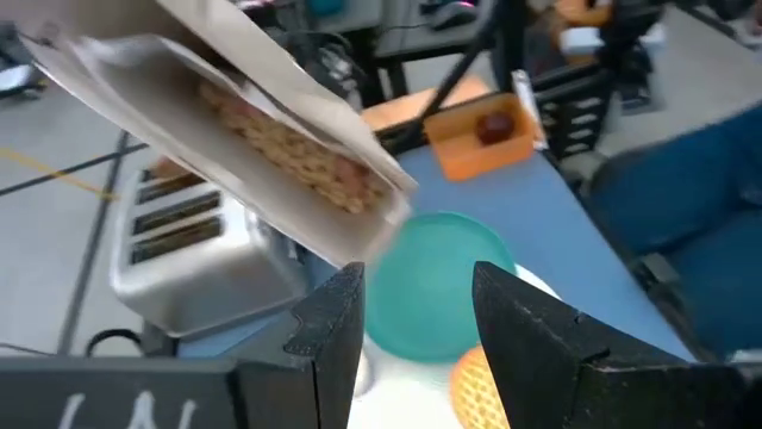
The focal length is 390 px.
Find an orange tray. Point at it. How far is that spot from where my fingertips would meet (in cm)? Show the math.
Where the fingertips would meet: pixel (420, 286), depth: about 11.0 cm
Orange tray: pixel (469, 159), depth: about 72.4 cm
Ahead = object depth - fingertip depth = 72.4 - 11.0 = 61.4 cm
Right of the fingertips: about 14.9 cm
Down from the fingertips: about -13.1 cm
Distance = sqrt(ahead^2 + right^2 + down^2) = sqrt(61.4^2 + 14.9^2 + (-13.1)^2) = 64.5 cm
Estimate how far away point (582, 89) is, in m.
0.847
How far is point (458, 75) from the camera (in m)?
0.764
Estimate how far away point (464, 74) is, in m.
0.761
